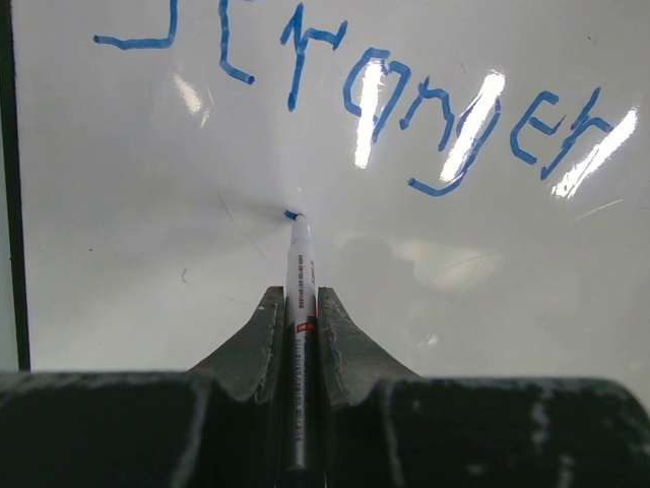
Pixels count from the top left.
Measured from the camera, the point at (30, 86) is 0.17 m away.
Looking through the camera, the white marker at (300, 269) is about 0.16 m away.
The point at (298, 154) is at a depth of 0.19 m.
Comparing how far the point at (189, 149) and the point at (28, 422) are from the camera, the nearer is the point at (28, 422).
